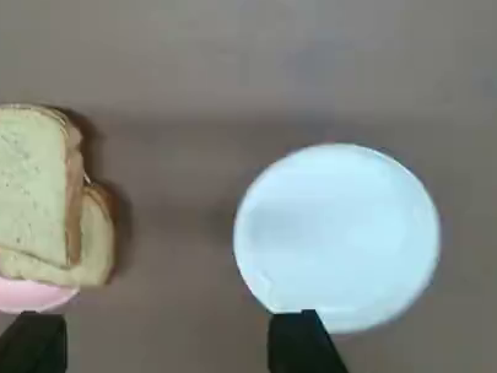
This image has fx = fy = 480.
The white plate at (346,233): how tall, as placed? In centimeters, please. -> 1.7 cm
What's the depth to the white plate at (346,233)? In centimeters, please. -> 45.2 cm
